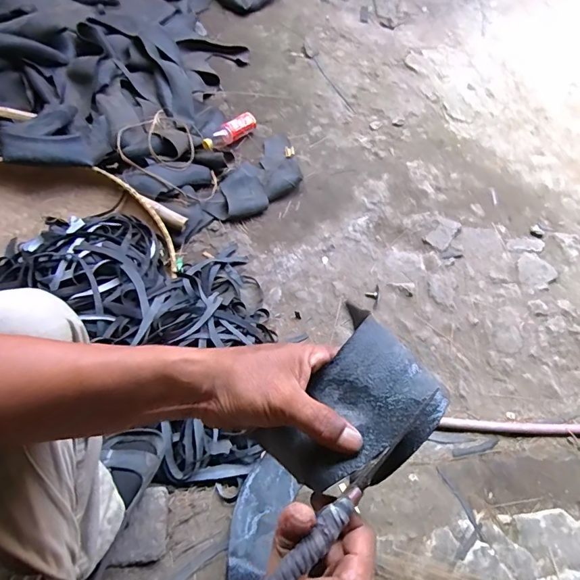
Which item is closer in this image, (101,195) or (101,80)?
(101,195)

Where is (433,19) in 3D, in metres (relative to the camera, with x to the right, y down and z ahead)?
(0.553, -1.040, 1.633)

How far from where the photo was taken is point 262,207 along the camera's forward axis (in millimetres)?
1147

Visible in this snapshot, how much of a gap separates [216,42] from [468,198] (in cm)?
95.0

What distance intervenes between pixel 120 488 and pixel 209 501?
15.4 cm

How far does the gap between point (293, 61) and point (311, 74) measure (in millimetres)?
81

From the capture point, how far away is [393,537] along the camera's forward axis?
696mm

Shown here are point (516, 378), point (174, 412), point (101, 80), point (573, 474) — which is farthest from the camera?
point (101, 80)

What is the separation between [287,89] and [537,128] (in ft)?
2.77

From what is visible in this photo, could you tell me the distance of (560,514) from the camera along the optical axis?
0.75 metres

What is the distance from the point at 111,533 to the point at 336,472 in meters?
0.44

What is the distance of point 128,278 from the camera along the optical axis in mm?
837

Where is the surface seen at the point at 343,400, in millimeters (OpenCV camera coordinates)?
(43, 88, 336)

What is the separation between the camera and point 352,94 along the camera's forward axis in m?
1.41

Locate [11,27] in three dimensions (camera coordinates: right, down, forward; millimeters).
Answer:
(-675, -637, 1028)

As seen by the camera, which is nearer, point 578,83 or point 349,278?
point 349,278

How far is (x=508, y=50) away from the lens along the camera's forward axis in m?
1.58

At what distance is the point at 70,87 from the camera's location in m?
1.08

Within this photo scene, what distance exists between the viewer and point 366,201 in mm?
1196

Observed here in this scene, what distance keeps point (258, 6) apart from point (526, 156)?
1.07m

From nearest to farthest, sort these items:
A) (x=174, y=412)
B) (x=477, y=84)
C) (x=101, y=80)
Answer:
(x=174, y=412)
(x=101, y=80)
(x=477, y=84)

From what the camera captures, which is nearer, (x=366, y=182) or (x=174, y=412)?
(x=174, y=412)

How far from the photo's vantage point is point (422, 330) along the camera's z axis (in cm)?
96.6
